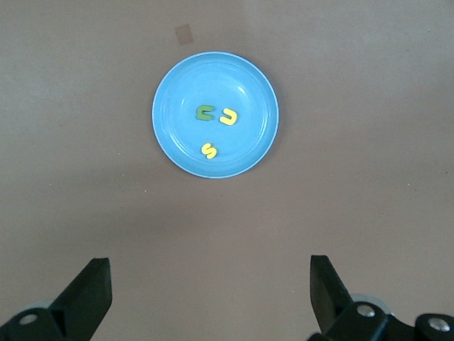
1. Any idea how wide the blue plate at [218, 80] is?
About 198 millimetres.
